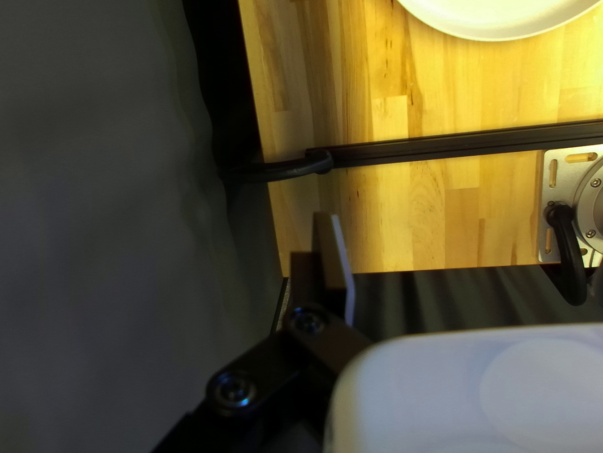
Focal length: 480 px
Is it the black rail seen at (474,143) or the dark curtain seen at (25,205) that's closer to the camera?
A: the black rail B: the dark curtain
B
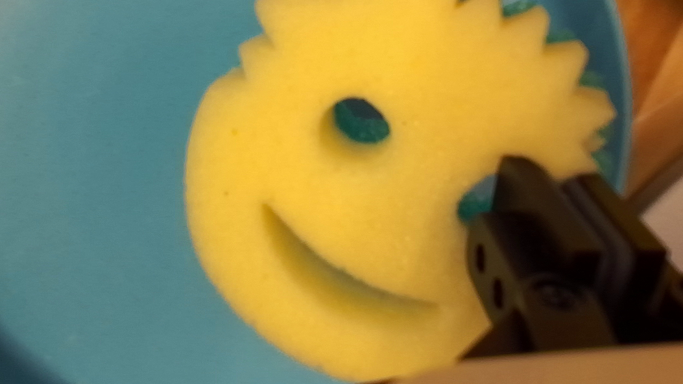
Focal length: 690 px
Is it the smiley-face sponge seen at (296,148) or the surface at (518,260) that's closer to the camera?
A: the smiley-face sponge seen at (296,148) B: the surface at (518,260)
B
